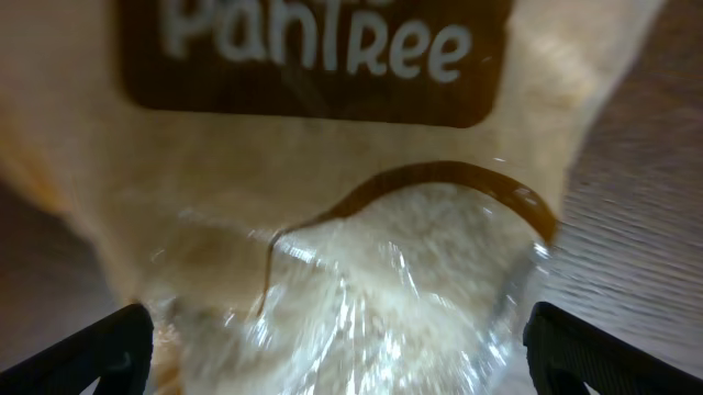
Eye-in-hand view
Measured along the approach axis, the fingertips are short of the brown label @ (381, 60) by 1 in.
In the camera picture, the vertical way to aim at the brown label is up.
